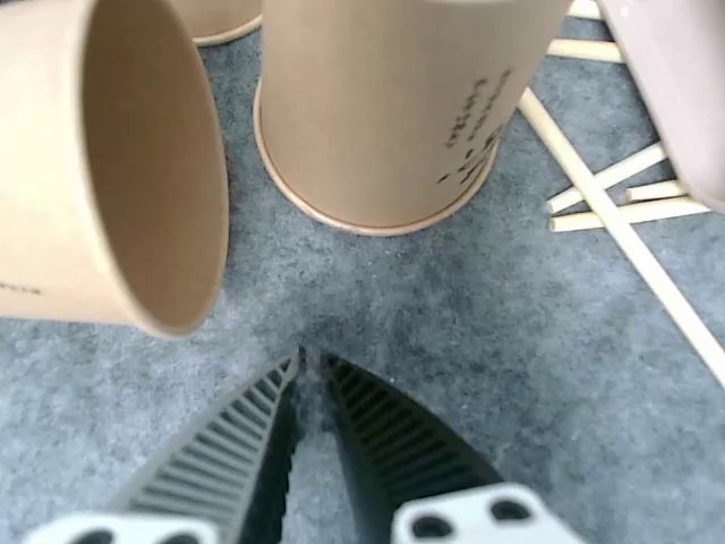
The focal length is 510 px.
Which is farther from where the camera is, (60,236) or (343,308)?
(343,308)

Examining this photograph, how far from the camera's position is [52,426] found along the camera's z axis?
0.138 meters

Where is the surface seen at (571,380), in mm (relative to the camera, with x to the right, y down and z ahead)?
(59, 31, 139)

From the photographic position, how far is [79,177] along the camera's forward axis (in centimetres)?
6.9

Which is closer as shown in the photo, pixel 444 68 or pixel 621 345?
pixel 444 68

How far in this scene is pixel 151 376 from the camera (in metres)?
0.140

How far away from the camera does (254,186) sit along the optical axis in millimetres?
147

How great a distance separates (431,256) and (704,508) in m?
0.096

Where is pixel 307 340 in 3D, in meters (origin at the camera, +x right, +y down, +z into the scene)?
(-0.012, 0.021, 0.141)

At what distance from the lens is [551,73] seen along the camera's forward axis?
146 mm

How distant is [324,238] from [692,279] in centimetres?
9.8

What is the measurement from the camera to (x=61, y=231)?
74 millimetres

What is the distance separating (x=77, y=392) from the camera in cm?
13.9

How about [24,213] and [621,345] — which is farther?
[621,345]

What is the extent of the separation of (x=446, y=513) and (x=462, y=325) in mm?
74

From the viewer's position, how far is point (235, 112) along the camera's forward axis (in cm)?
15.1

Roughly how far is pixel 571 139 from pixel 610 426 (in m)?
0.078

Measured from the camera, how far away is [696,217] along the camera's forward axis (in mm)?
138

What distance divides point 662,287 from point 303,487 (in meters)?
0.109

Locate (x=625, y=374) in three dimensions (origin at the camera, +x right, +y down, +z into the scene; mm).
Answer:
(74, 29, 139)
